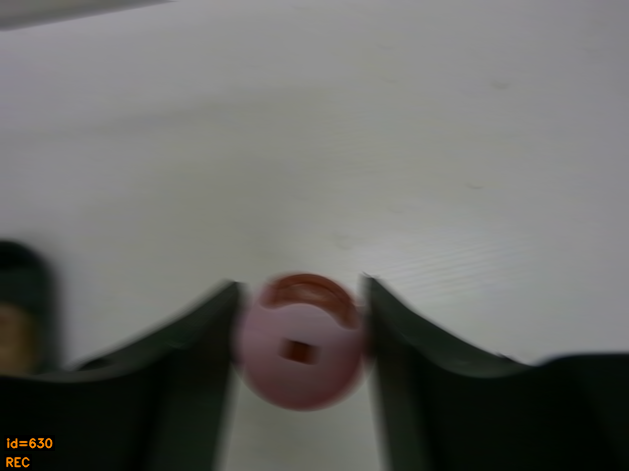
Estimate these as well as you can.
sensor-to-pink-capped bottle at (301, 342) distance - 11.8 centimetres
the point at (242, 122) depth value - 30.7 centimetres
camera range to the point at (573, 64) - 30.8 centimetres
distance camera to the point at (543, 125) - 29.6 centimetres
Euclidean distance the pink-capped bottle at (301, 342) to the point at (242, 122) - 23.4 centimetres
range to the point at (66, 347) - 27.0 centimetres
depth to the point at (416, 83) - 30.9 centimetres
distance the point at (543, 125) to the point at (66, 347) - 39.0 centimetres
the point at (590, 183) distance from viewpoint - 28.2 centimetres
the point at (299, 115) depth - 30.7 centimetres
